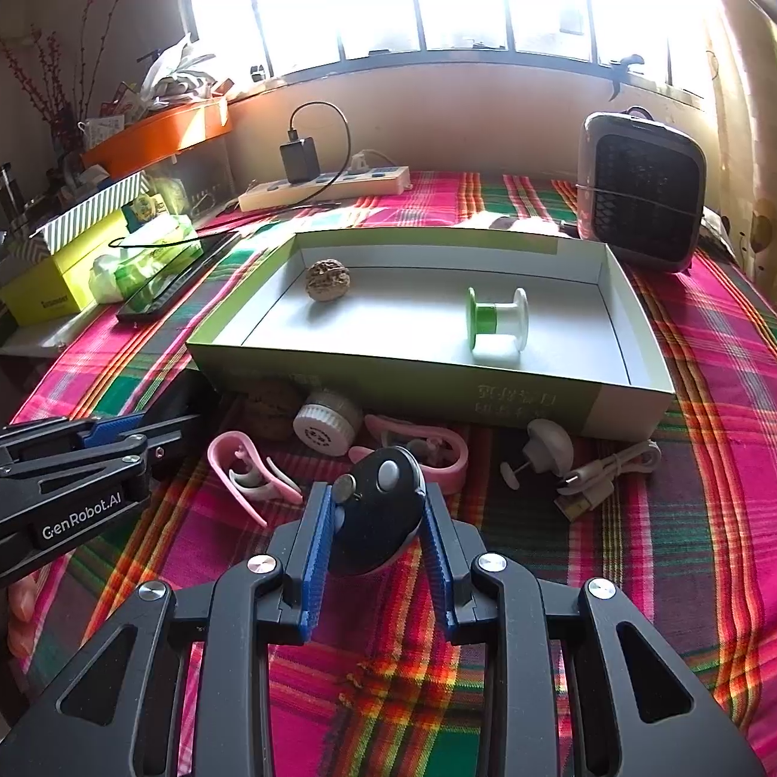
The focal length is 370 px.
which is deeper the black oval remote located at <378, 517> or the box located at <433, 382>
the box
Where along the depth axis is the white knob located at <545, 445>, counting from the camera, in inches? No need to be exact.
approx. 5 in
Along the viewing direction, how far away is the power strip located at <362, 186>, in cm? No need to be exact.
approx. 42 cm
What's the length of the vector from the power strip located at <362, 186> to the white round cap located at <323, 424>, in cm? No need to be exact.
approx. 40 cm
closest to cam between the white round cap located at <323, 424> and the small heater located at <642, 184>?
the white round cap
